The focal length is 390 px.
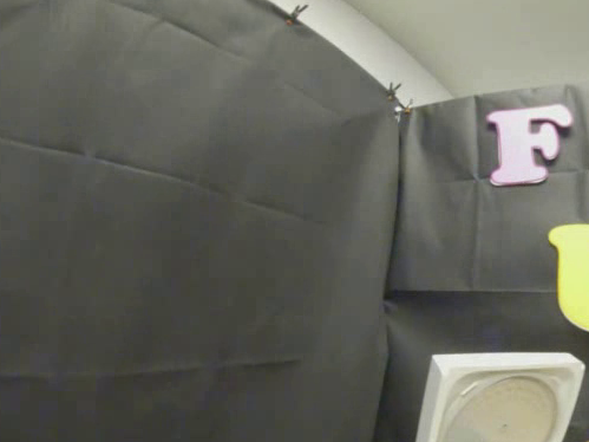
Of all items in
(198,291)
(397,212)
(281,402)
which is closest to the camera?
(198,291)

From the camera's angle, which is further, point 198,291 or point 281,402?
point 281,402

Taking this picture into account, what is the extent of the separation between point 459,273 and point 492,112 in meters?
0.800

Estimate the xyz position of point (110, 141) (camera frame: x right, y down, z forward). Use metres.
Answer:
(-0.360, -0.188, 0.657)

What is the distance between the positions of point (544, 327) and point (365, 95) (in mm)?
1222

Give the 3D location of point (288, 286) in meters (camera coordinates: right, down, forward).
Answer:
(-0.017, 0.192, 0.969)

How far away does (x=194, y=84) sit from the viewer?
0.833 m

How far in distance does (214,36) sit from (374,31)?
2583 millimetres

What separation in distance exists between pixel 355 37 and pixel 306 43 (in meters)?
1.782

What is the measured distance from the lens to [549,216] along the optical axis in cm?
101.7

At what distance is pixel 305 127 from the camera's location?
3.771ft

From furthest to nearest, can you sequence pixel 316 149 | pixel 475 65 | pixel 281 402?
pixel 475 65 > pixel 316 149 > pixel 281 402

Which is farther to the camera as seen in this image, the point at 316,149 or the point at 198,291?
the point at 316,149

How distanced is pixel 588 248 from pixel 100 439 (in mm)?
1343

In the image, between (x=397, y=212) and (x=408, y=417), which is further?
(x=397, y=212)

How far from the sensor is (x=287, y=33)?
1153 mm

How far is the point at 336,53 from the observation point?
1399 millimetres

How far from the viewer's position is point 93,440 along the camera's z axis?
19.71 inches

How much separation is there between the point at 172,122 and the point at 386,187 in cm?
94.3

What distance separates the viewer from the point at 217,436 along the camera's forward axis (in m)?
0.703

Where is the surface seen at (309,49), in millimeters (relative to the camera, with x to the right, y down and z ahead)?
(18, -715, 1250)

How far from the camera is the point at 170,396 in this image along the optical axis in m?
0.651

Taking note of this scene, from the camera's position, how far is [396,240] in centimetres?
141.8
